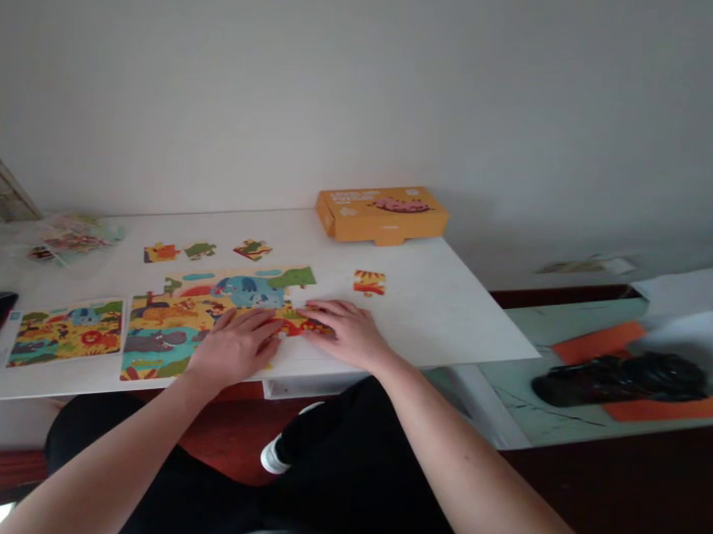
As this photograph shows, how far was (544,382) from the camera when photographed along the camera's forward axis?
823 millimetres

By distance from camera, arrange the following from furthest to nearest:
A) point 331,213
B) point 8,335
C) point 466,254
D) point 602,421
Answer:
point 466,254 → point 602,421 → point 331,213 → point 8,335

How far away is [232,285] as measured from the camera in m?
0.512

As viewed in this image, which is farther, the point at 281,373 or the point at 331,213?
the point at 331,213

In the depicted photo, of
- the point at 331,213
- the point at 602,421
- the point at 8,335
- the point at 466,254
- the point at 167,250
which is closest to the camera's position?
the point at 8,335

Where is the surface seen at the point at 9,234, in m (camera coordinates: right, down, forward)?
(-0.579, -0.073, 0.384)

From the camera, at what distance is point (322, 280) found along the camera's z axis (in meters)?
0.574

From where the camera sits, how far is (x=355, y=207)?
2.143ft

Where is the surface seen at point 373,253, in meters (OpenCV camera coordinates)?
(0.027, -0.036, 0.655)

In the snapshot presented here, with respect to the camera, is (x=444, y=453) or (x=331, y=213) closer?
(x=444, y=453)

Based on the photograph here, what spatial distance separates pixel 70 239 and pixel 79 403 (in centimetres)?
41.9

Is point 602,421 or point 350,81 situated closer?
point 350,81

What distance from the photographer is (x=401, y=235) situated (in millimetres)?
689

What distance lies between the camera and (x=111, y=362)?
362 mm

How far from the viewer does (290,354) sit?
460 mm

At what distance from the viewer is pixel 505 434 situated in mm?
759

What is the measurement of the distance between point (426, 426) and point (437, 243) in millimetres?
440

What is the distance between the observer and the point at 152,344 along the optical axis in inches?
15.62

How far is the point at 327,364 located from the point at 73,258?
1.640ft

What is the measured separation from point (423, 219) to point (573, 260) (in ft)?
3.022

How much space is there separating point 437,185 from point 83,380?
93.3 centimetres

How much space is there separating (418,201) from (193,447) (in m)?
1.095

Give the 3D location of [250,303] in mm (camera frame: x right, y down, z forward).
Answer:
(-168, 80, 494)
